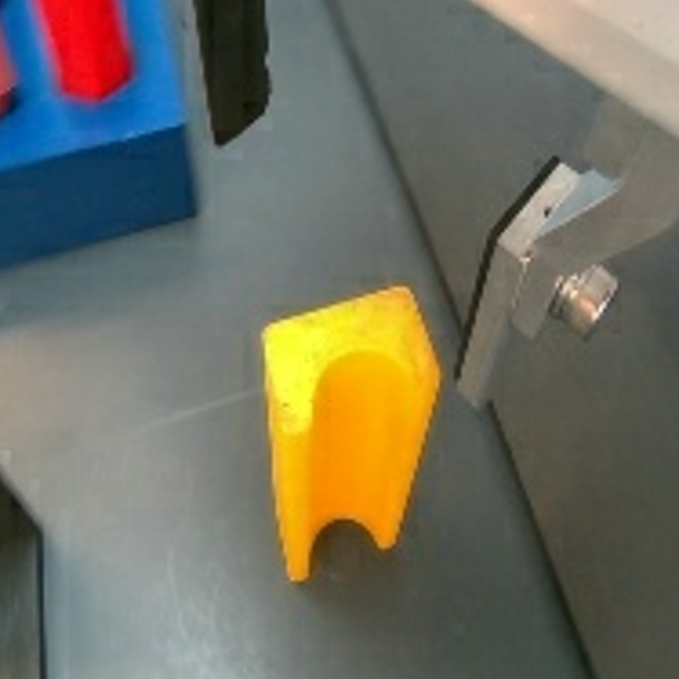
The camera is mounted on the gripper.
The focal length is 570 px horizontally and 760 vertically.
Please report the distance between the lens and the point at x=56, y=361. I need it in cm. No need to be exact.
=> 28
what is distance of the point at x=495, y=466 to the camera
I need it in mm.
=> 265
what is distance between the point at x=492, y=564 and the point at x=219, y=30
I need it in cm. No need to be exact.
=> 19
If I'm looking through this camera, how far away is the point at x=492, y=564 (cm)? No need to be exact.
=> 24
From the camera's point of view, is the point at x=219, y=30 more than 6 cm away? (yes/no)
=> Yes.
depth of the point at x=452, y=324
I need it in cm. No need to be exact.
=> 30
